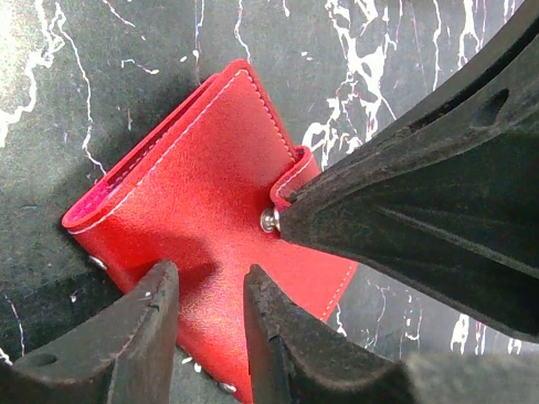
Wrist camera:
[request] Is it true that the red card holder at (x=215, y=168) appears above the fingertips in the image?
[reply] yes
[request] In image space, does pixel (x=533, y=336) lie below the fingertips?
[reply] yes
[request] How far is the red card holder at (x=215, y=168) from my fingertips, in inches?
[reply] about 1.3 in
